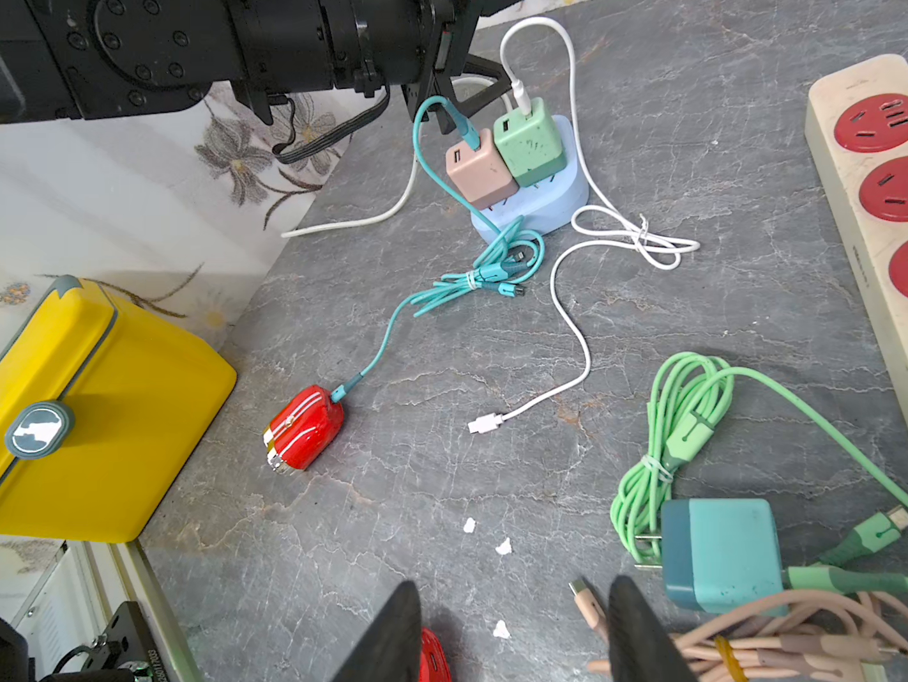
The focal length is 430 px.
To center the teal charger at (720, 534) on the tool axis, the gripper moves 9 cm right and 6 cm down.
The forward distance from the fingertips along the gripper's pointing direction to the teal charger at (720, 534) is 7 cm.
